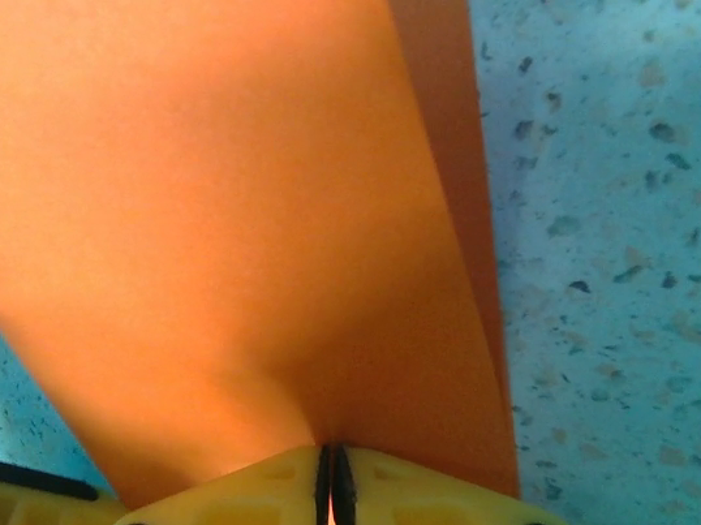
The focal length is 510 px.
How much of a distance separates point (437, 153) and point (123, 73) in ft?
0.178

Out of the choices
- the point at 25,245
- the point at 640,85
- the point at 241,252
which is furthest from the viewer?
the point at 25,245

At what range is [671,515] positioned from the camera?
68 millimetres

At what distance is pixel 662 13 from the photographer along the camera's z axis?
5.9 cm

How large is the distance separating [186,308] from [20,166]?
46 mm

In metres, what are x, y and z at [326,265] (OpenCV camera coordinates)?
(-0.004, 0.000, 0.079)

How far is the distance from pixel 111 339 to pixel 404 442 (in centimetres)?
6.4

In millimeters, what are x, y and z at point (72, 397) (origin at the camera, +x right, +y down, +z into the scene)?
(-66, 32, 117)

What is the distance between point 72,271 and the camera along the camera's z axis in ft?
0.336

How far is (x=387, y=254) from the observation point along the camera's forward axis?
0.245 ft

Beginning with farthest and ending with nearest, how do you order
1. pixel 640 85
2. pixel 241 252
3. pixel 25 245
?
pixel 25 245 > pixel 241 252 > pixel 640 85

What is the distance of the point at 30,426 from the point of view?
0.143 m

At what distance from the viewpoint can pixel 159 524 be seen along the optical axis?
0.061m

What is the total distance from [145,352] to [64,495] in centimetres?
4.9

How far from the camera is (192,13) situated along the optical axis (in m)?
0.075

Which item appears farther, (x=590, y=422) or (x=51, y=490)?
(x=51, y=490)

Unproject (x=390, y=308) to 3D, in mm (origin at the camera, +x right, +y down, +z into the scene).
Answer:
(6, 7, 77)

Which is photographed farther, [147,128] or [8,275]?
[8,275]

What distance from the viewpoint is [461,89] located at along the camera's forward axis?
68mm

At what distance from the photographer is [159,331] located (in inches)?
3.85

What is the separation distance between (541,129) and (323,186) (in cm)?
3.0

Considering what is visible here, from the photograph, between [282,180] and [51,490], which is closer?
[282,180]

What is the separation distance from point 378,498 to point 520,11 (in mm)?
66
